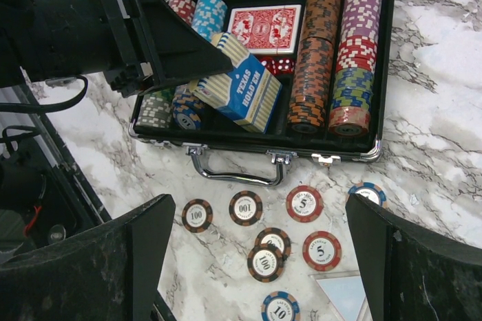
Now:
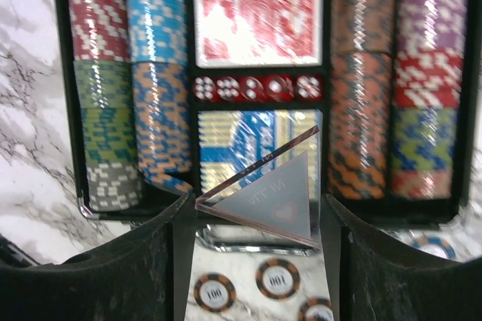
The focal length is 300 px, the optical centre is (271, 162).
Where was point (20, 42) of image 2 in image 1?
hidden
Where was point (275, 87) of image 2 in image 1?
[264, 64]
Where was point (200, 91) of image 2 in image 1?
hidden
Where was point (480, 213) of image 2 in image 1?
[407, 167]
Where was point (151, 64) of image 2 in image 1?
hidden
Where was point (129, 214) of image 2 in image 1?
[155, 133]
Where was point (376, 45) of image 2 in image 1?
[321, 34]
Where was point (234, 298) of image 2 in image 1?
[210, 222]
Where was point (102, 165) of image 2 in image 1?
[151, 98]
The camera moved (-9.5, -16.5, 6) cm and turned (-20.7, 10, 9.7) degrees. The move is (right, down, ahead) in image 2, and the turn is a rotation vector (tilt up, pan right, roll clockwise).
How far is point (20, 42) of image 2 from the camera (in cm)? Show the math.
Match in image 1: hidden, so can't triangulate
Depth by eye: about 26.1 cm
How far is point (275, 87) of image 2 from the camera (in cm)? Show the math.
Match in image 1: (264, 64)
Lens distortion: small
Corrected for the turn = (264, 64) rotated by (20.7, -10, -9.7) degrees = (171, -75)
Parallax in y = -75 - 87 = -162 px
Pixels from centre = -75 - 162 = -237 px
Depth = (focal length * move down - pixels from centre * move ahead) / parallax = (300 * (-16.5) - (-237) * 6) / (-162) = (-4950 - (-1422)) / (-162) = -3528 / (-162) = 21.8 cm
